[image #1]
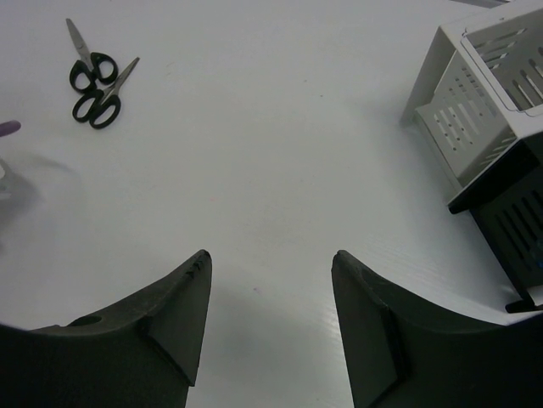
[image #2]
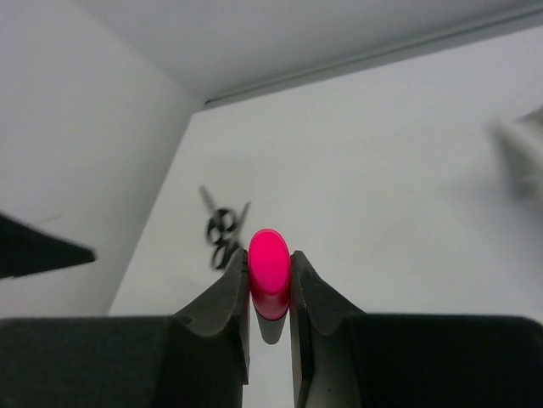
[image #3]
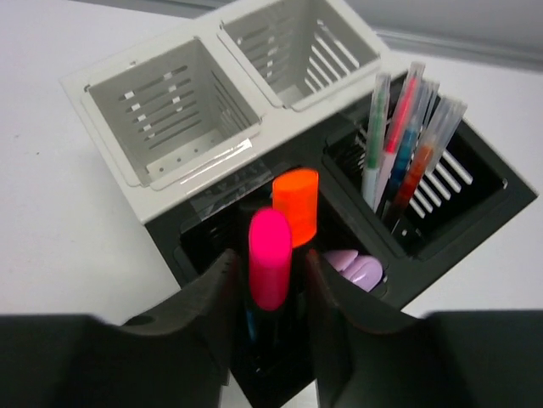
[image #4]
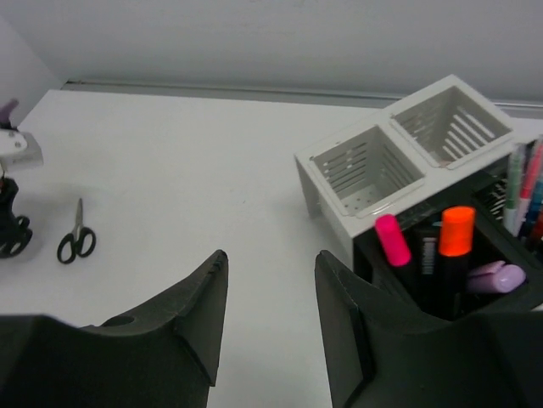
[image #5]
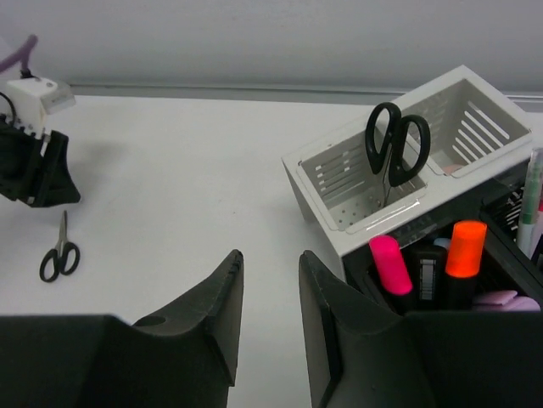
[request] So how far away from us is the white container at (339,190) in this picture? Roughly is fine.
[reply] Somewhere near 357 millimetres.
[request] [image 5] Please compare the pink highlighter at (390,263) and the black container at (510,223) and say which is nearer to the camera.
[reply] I'd say the pink highlighter.
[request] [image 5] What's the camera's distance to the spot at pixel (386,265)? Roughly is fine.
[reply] 208 millimetres, roughly.
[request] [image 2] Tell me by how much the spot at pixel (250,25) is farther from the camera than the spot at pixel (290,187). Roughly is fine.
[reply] 93 millimetres, approximately.
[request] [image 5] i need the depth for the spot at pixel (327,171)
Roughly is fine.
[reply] Somewhere near 316 millimetres.
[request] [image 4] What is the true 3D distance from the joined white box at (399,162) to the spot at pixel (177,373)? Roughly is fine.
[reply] They're about 299 millimetres apart.
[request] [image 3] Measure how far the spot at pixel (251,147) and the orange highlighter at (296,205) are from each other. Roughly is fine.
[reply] approx 52 millimetres
